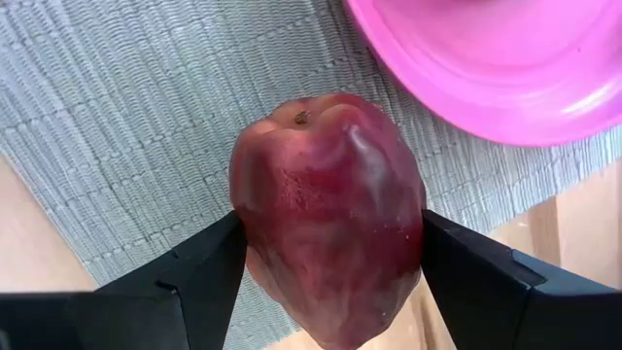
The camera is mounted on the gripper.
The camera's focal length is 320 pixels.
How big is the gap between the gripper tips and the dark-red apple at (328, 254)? Something like 2.6cm.
